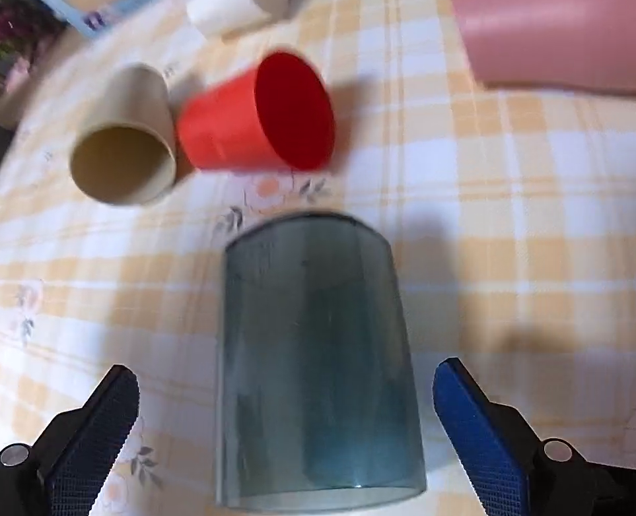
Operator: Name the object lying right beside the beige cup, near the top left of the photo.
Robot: A red cup.
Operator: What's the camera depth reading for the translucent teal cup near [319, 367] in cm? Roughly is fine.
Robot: 11 cm
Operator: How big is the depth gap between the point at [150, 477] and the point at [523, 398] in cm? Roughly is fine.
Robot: 5 cm
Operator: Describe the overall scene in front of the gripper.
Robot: Several cups in different colors rest on a checked, floral-patterned tablecloth. A see-through bluish-grey cup is between the gripper's two fingers, with red and beige cups lying on their sides behind it. Parts of a white object and a pink object show along the top edge.
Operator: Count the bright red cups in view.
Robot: There is one bright red cup.
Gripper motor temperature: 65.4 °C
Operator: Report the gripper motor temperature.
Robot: The gripper motor temperature is 65.4 °C.
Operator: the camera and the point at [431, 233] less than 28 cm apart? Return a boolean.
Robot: True
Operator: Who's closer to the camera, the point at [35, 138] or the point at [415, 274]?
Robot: The point at [415, 274]
